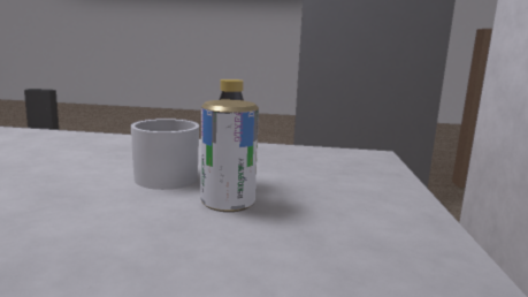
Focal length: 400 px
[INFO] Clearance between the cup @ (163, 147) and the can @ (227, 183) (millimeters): 42 millimetres
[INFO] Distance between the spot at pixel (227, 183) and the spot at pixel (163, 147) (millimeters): 110 millimetres
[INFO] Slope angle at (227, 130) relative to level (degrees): 90 deg
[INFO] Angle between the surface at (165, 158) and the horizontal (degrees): 89 deg
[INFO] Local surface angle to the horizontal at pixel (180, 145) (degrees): 90 deg
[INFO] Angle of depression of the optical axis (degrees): 15 deg
